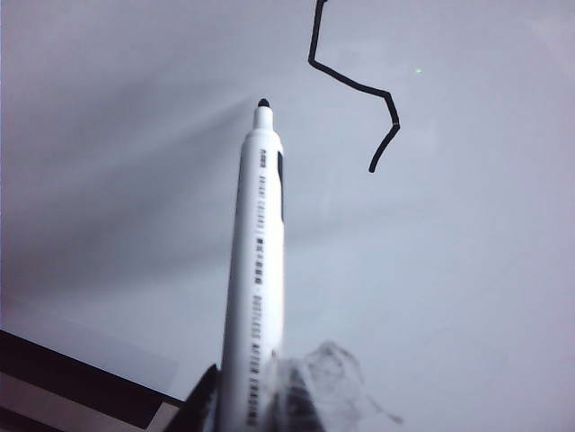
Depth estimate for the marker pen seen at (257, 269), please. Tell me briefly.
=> 10.7 cm.
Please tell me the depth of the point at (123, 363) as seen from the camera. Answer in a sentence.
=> I'd say 40.5 cm.
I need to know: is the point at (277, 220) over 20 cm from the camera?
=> No.
